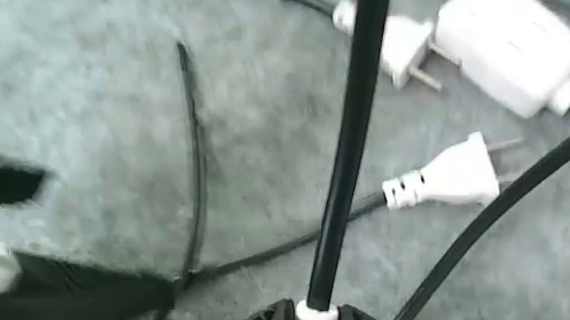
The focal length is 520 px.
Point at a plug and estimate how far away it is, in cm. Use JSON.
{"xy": [460, 176], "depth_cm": 18.0}
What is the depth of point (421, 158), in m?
0.197
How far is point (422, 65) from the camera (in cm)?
20.6
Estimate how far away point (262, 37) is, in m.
0.217
